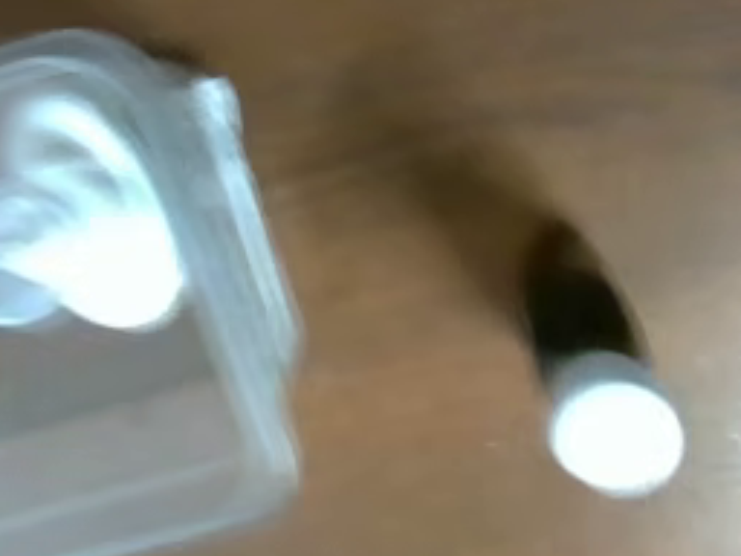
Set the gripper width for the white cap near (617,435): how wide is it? ~3.2 cm
